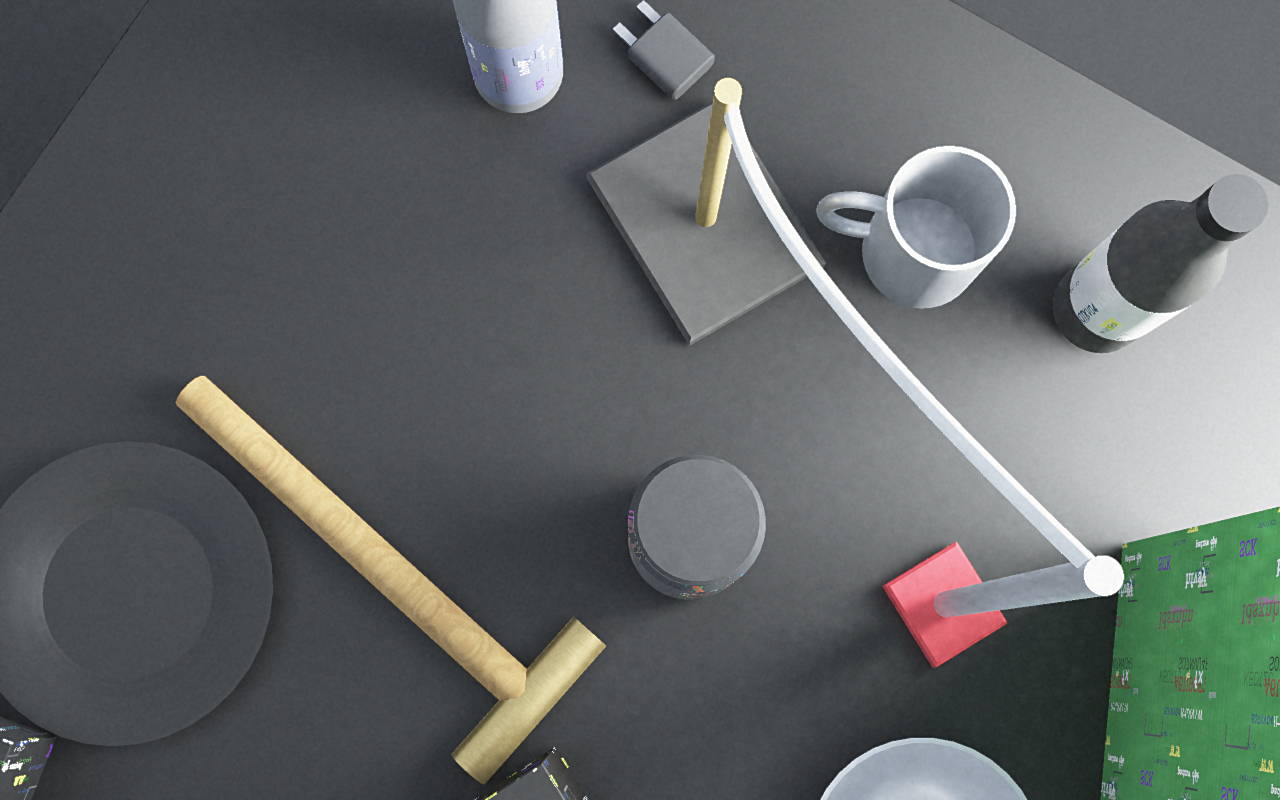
**Can you tell if the bottle near 1155,265 is more than 600 mm away from the camera?**
yes

**If I'm looking through this camera, how far away is the hammer near 406,588?**
Looks like 941 mm.

**Is the gap between the camera and the plate near 128,593 smaller than 460 mm?**
no

**Compare the depth of the spot at pixel 1195,554 and the mug near 934,221. Which is farther?**
the mug near 934,221

**how much farther is the spot at pixel 994,94 compared to the spot at pixel 662,480**
The spot at pixel 994,94 is 173 mm farther back.

**What's the depth of the spot at pixel 948,183 in this frame?**
About 970 mm.

**I need to know: is the spot at pixel 907,468 over 710 mm from the camera?**
yes

**How far into the scene is the spot at pixel 291,692, counting from the camera?**
955 mm.

